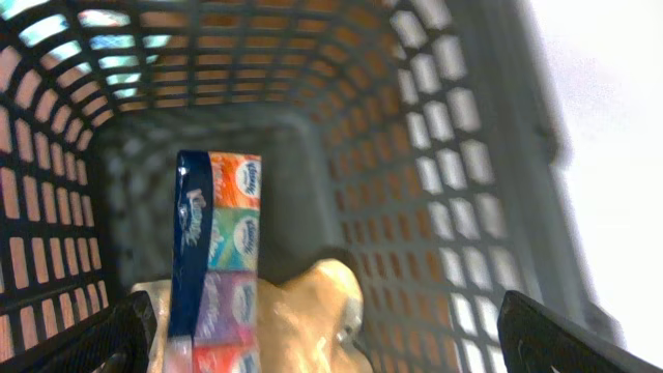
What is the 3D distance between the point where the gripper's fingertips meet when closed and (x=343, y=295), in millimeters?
276

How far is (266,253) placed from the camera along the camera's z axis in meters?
0.364

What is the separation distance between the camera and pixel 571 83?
308 millimetres

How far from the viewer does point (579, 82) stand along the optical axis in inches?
11.90

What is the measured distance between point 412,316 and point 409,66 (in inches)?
8.44

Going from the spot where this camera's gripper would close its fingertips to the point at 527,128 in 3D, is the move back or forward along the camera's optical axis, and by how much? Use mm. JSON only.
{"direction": "forward", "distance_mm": 96}

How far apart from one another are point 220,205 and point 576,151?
0.327m

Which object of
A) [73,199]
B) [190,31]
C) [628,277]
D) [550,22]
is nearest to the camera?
[190,31]

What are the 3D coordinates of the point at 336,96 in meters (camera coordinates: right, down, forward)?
(0.008, -0.090, 0.341)

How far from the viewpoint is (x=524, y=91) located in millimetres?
192

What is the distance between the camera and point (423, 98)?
0.833ft

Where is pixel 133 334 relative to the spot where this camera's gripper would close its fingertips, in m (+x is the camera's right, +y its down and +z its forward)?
(-0.047, 0.001, -0.015)

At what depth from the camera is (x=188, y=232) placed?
0.274m

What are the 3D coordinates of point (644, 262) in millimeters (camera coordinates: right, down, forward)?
(257, 63, 271)

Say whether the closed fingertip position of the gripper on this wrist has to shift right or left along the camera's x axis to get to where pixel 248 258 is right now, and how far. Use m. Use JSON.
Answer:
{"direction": "left", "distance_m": 0.070}

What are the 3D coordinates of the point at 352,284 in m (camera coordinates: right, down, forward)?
(0.026, 0.106, 0.360)

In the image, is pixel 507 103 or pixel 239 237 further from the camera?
pixel 239 237

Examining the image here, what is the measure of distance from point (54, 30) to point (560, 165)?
0.980 feet

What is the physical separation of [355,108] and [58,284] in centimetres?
26.8

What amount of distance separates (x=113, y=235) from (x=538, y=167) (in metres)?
0.339

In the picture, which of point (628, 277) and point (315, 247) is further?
point (315, 247)

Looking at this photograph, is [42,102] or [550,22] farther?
[550,22]

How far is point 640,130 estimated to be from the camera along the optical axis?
266 millimetres

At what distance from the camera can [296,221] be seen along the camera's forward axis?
0.384 metres

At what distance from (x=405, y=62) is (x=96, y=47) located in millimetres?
217

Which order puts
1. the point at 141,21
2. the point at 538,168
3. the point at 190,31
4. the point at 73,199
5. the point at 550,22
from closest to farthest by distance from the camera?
1. the point at 538,168
2. the point at 141,21
3. the point at 190,31
4. the point at 73,199
5. the point at 550,22

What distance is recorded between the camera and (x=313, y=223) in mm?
391
